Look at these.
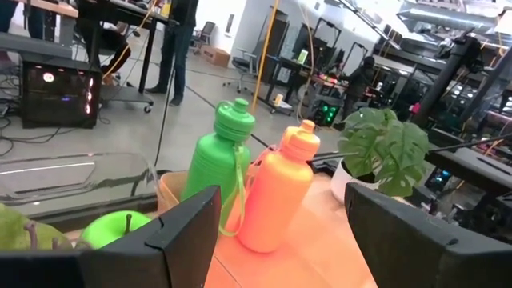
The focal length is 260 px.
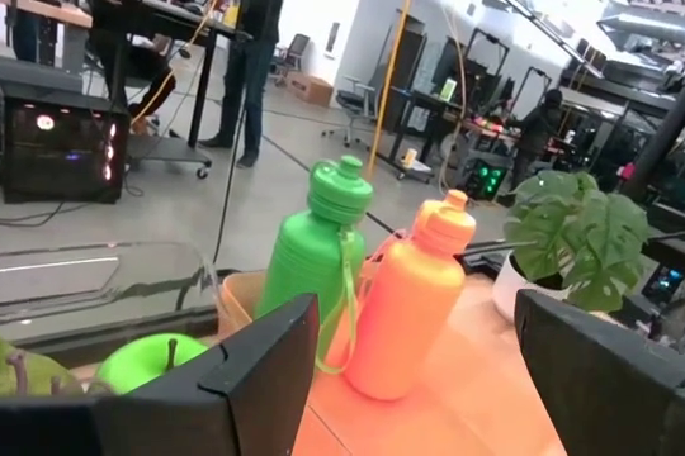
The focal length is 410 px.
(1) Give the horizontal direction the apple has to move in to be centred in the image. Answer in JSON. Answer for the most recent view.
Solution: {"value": "right"}
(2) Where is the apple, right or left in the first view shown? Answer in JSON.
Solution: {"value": "left"}
